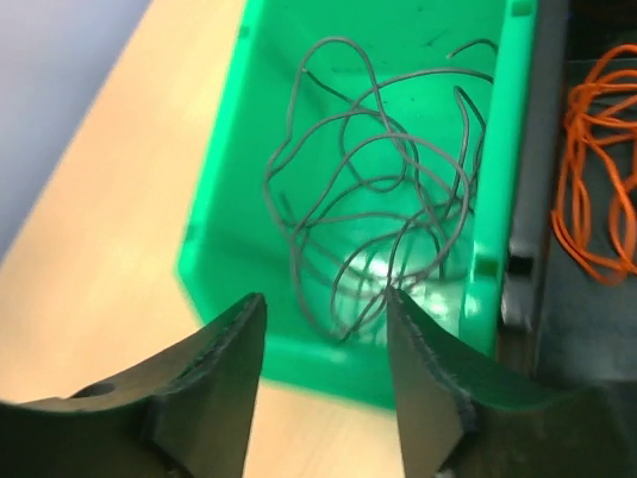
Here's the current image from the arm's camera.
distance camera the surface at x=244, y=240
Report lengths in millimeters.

207

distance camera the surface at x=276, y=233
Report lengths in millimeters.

225

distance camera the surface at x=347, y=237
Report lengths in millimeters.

242

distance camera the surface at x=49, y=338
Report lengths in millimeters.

342

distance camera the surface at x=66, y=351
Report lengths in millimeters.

330

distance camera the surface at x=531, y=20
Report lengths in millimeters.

148

